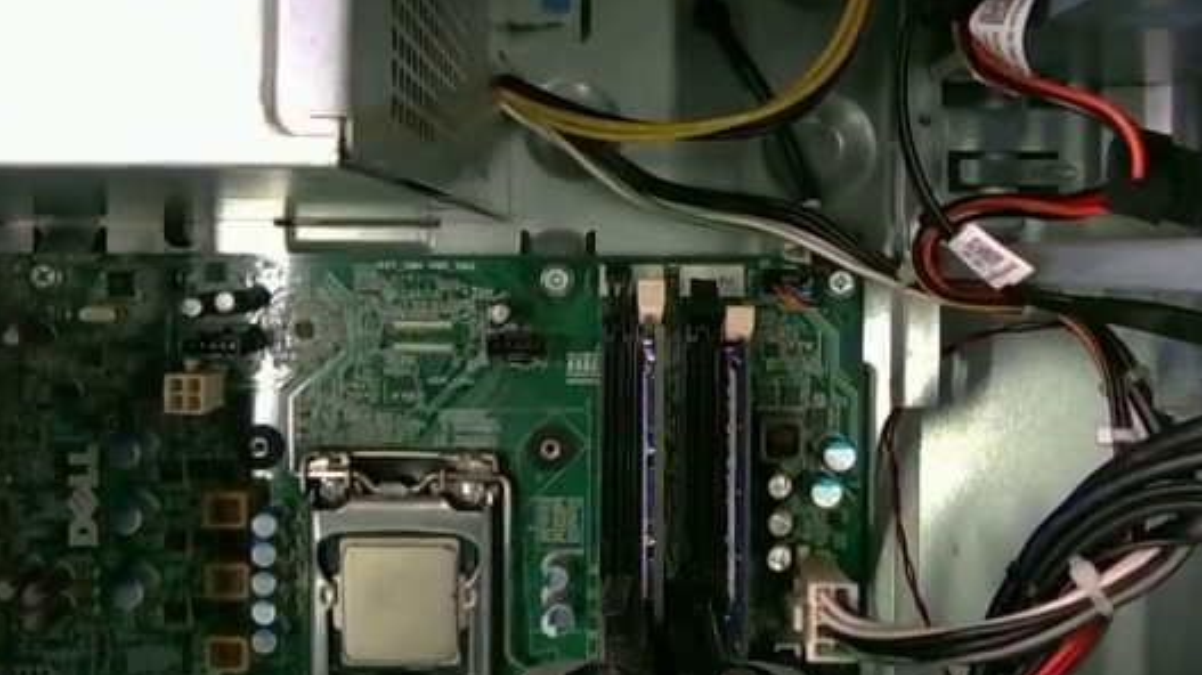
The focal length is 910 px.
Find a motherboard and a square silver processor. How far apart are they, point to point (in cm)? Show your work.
Motherboard: pixel (249, 495), depth ≈ 22.7 cm
Square silver processor: pixel (398, 616), depth ≈ 22.5 cm
Difference in the image plane ≈ 4.8 cm
Depth difference = 22.7 − 22.5 = 0.2 cm
Straight-line distance = √(difference in the image plane² + depth difference²) = √(4.8² + 0.2²) = 4.8 cm
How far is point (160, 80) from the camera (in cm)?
9.0
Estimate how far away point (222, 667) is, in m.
0.23
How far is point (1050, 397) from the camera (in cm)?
24.5
